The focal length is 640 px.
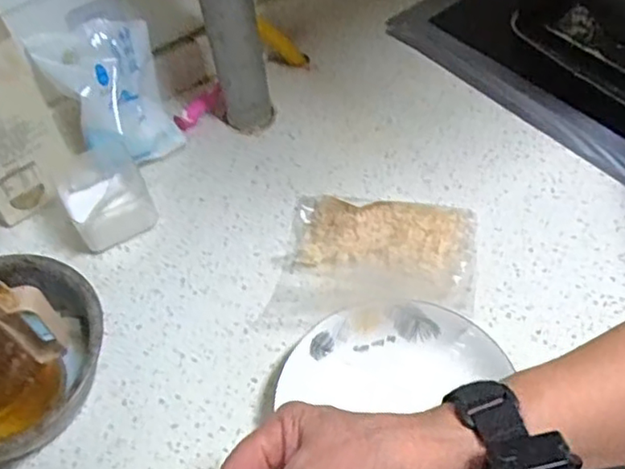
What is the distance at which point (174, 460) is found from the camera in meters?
0.478

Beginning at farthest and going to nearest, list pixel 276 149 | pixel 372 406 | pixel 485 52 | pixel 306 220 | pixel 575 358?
pixel 485 52 → pixel 276 149 → pixel 306 220 → pixel 372 406 → pixel 575 358

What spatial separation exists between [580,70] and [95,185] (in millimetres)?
523

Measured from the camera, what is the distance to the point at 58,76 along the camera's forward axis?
61.5cm

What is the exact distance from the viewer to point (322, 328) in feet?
1.648

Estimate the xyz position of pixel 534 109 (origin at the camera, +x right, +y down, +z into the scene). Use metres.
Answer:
(0.230, -0.130, 0.669)

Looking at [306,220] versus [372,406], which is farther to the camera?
[306,220]

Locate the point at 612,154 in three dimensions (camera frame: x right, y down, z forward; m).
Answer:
(0.288, -0.076, 0.620)

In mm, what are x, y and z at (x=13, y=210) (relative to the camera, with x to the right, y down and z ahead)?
(-284, -23, 611)

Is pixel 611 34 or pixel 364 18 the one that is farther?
pixel 364 18

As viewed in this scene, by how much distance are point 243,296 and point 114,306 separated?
11.2 centimetres

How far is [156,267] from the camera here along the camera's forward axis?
1.933 ft

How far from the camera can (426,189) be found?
2.040 feet

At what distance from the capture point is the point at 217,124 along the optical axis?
701 mm

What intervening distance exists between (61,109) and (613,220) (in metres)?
0.551

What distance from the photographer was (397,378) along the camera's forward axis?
0.501m

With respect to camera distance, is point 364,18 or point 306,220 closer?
point 306,220

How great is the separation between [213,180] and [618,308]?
0.388 metres

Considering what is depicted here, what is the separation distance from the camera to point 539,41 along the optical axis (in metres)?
0.725

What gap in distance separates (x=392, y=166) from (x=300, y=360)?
238mm

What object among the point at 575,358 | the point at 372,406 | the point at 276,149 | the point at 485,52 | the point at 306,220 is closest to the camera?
the point at 575,358

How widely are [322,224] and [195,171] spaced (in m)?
0.160

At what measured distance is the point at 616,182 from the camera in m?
0.605
